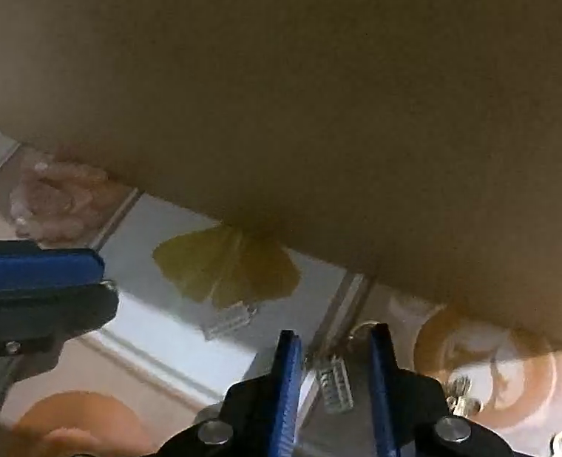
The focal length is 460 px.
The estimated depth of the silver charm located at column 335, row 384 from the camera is twelve centimetres.
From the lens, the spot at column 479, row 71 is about six centimetres away.
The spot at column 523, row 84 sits six centimetres from the camera.
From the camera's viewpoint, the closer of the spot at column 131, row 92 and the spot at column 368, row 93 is the spot at column 368, row 93.
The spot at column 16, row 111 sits eighteen centimetres from the camera.
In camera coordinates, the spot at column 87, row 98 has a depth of thirteen centimetres.
